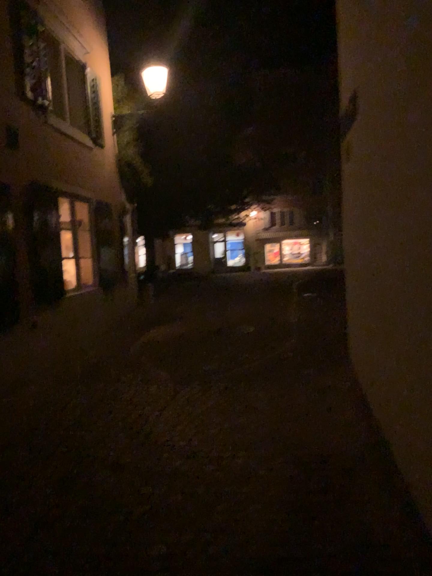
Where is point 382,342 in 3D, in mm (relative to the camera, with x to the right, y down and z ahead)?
(1134, 408, 3260)

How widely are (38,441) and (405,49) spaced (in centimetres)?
360

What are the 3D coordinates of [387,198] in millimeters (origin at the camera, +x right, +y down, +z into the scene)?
(1027, -500, 2875)

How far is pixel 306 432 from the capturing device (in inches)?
141

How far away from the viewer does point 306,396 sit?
437 centimetres

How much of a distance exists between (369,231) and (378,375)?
3.44ft

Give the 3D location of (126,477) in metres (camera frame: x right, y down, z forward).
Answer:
(-0.58, 1.28, 3.15)

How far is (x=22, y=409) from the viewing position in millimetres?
4438

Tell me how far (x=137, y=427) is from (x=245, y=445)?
0.99m

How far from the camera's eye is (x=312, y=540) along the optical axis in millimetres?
2371

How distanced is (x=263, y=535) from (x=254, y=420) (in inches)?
58.0

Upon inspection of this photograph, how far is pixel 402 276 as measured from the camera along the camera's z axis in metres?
2.48

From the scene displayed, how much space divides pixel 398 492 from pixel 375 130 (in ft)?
7.26

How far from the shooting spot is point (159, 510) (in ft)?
9.00

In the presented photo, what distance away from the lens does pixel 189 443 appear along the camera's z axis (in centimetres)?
359

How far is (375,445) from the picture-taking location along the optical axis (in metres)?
3.25

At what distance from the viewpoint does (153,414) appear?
4250mm
